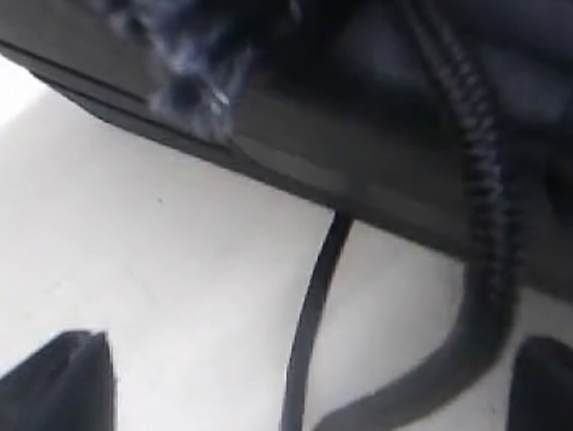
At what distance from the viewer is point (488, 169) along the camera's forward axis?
12.7 centimetres

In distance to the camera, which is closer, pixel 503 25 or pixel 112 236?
pixel 503 25

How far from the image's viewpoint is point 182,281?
309 millimetres

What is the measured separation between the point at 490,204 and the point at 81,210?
0.730 ft

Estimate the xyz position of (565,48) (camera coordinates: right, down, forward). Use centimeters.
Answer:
(4.8, -2.8, 13.6)

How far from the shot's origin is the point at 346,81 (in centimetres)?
15.5

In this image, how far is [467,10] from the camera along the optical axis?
0.136 meters

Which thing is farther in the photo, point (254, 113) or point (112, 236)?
point (112, 236)

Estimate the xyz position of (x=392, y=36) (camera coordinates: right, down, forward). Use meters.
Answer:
(0.019, -0.033, 0.148)

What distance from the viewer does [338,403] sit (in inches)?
11.56

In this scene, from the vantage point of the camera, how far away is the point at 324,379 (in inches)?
11.66

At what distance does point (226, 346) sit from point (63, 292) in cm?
6.6

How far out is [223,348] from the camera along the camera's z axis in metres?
0.301

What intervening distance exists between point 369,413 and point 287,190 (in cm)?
8.7

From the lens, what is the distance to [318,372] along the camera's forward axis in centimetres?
29.7

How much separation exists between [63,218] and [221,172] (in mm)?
64

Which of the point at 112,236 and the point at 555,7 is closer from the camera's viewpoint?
the point at 555,7
